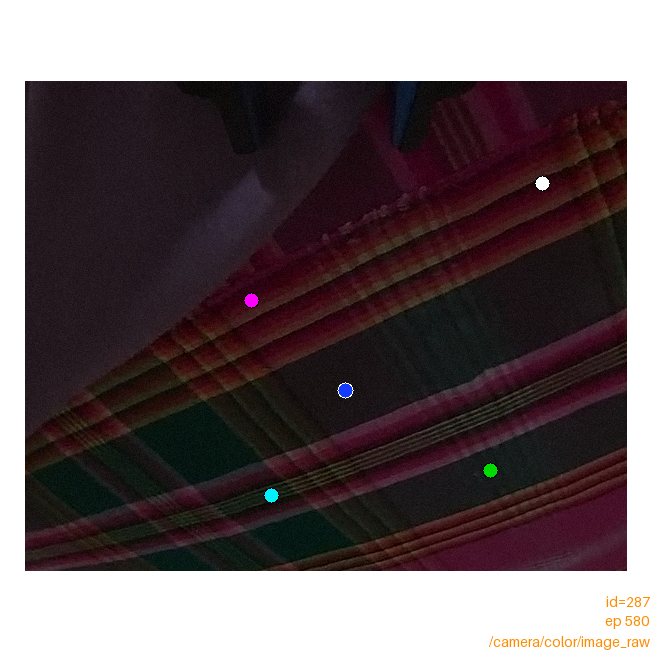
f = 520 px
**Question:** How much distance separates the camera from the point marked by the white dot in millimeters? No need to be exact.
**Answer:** 133 millimetres

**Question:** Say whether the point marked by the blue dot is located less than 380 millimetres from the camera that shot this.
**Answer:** yes

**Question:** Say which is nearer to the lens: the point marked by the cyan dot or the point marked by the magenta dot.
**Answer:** the point marked by the magenta dot

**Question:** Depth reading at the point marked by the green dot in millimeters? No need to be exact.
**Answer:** 205 millimetres

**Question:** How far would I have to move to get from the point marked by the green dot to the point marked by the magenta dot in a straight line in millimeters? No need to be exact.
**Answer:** 124 millimetres

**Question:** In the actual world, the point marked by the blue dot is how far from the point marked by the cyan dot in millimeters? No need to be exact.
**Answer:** 69 millimetres

